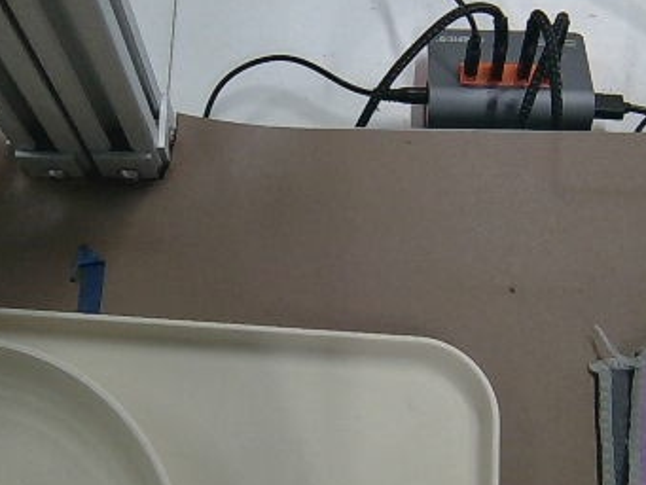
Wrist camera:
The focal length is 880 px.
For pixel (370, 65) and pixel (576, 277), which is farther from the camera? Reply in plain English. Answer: Pixel (370, 65) sits farther back.
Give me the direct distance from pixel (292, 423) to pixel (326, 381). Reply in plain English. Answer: ~23 mm
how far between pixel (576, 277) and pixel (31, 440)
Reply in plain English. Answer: It comes to 243 mm.
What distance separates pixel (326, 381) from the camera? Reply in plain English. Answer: I'd say 368 mm.
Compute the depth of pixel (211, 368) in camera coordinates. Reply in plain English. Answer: Its depth is about 370 mm.
